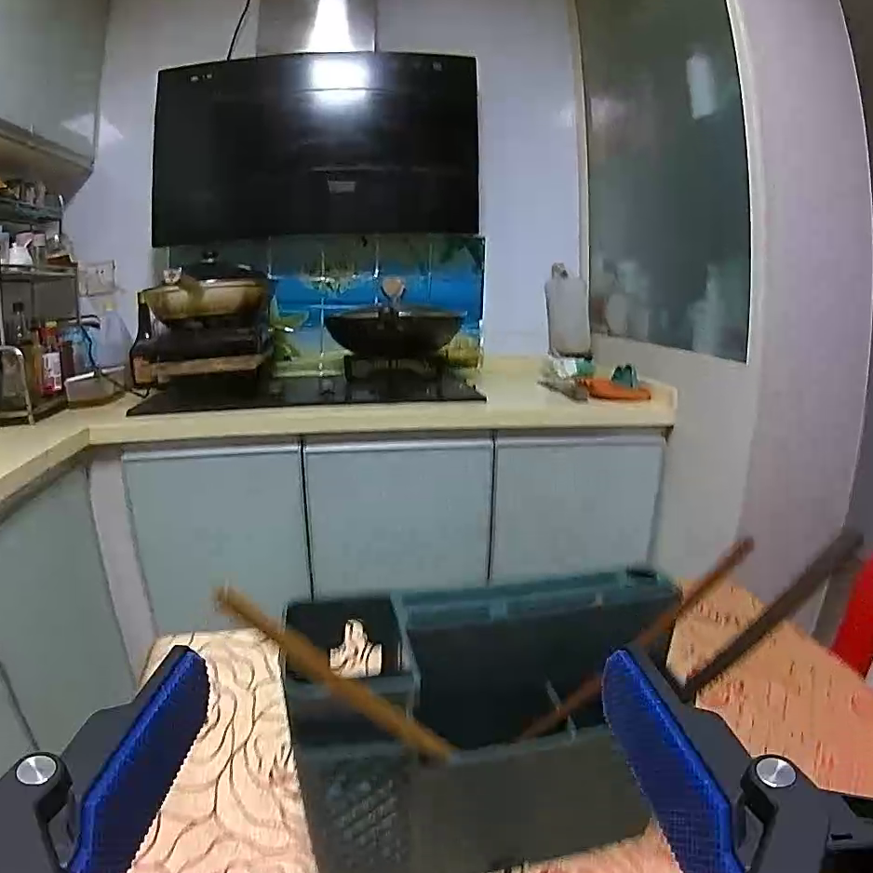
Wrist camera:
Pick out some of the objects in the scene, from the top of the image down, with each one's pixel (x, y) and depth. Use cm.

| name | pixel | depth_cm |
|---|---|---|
| black electric appliance | [360, 142] | 123.1 |
| metal cooking pot | [209, 287] | 109.6 |
| black wok | [378, 332] | 113.4 |
| black gas stove | [362, 382] | 130.2 |
| wooden chopstick | [847, 543] | 21.8 |
| wooden chopstick | [300, 651] | 17.8 |

